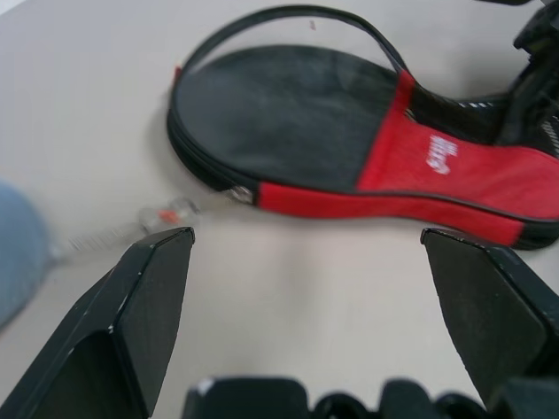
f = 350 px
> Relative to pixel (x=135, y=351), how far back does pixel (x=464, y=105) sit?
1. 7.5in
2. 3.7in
1. 7.5in
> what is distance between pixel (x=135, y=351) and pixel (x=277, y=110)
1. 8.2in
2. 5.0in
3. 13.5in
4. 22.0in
1. 8.2in
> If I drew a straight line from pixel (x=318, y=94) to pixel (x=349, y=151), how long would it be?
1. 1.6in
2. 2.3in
2. 2.3in
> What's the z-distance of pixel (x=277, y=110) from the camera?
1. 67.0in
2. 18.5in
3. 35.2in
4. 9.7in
4. 9.7in
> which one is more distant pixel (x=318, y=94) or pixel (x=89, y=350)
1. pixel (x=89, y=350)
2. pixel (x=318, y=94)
2. pixel (x=318, y=94)
